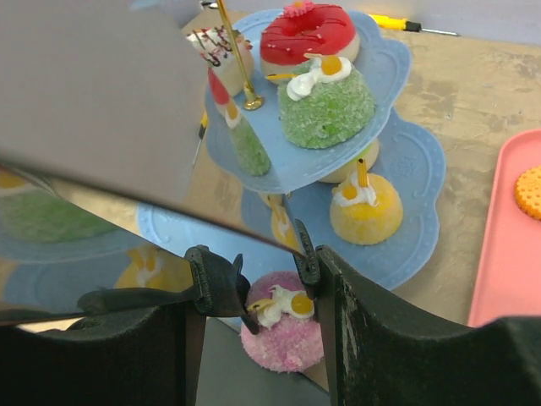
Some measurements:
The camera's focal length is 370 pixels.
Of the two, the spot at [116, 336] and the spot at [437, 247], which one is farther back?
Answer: The spot at [437, 247].
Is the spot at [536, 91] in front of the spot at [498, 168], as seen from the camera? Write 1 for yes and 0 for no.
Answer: 0
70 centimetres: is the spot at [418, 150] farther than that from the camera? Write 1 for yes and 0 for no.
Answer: 0
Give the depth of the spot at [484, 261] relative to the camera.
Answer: About 24.7 centimetres.
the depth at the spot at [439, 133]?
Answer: About 32.6 centimetres.
